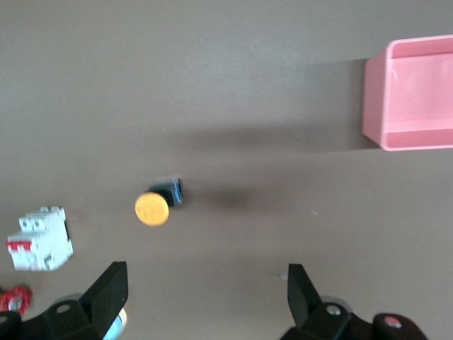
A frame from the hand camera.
Q: Operator question: how far should I jog the arm left/right and up/down to center on the pink bin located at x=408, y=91 in centimeters?
A: right: 23.5, then up: 13.7
Q: Estimate the gripper-frame move that brings the fingertips to the yellow button. (in centimeters)
A: left: 7.5, then up: 0.2, then forward: 14.9
Q: Teleop check — nudging the hand 10 centimetres forward, would it still be short of the pink bin? True or false?
A: true
